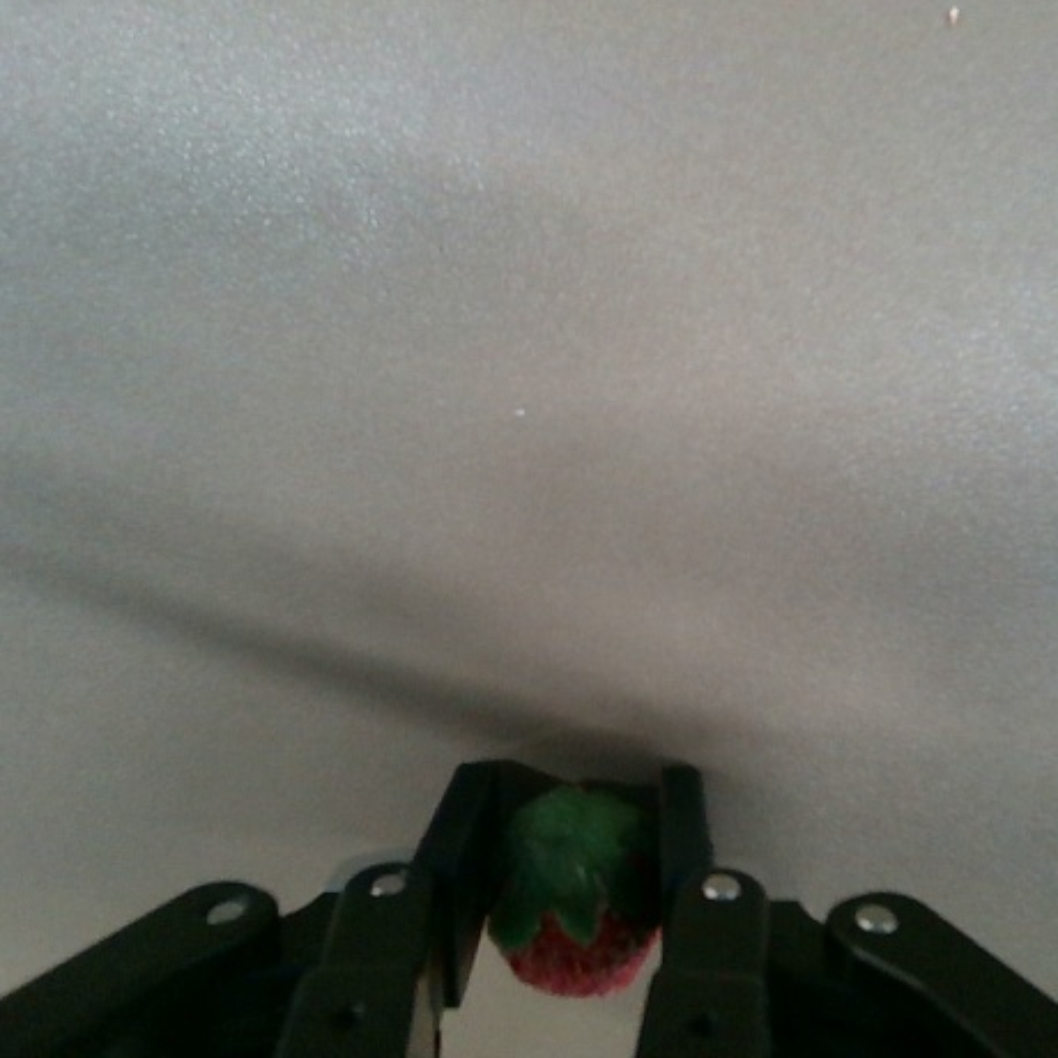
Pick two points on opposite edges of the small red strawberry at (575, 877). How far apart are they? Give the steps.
True size ≈ 3.1 cm
Endpoints: (575, 787), (575, 994)
Size in pixels = 994 − 787 = 207 px
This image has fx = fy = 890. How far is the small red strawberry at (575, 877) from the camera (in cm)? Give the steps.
Depth = focal length × true size ÷ size in pixels = 890 × 3.1 ÷ 207 = 13.3 cm
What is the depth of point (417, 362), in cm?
14.2
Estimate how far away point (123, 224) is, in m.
0.140
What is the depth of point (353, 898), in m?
0.115
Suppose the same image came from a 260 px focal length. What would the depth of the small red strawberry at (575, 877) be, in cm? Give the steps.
Depth = focal length × true size ÷ size in pixels = 260 × 3.1 ÷ 207 = 3.9 cm
